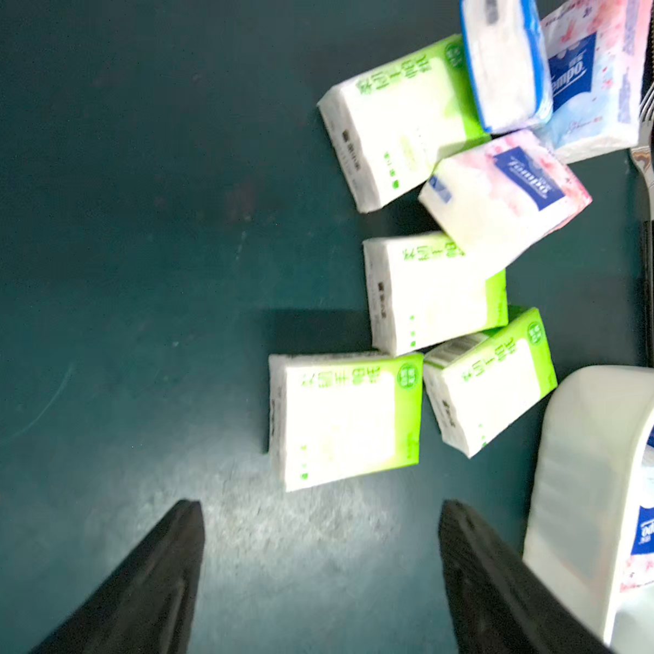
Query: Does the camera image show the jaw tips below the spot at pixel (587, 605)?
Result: No.
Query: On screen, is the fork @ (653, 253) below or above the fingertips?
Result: In the photo, the fork @ (653, 253) is above the fingertips.
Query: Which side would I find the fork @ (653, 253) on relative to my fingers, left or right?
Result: Pretty sure it's right.
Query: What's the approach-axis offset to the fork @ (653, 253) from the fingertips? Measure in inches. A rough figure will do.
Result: The fork @ (653, 253): 8 inches.
